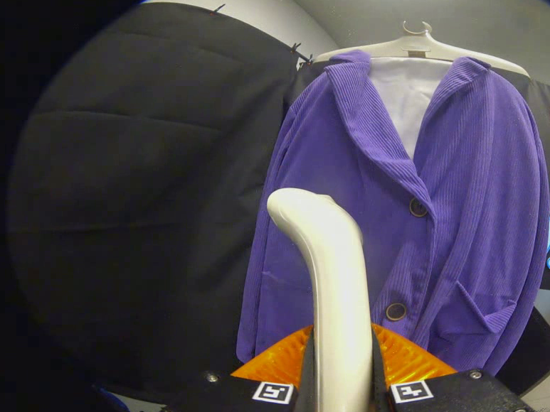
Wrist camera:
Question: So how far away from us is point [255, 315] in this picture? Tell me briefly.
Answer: Looks like 30.9 cm.

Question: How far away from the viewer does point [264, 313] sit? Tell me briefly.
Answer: It's roughly 29.2 cm from the lens.

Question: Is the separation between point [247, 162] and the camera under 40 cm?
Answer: nope

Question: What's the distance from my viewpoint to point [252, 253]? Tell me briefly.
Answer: I'd say 32.7 cm.

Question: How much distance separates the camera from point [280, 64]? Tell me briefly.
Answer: Maybe 100.3 cm.

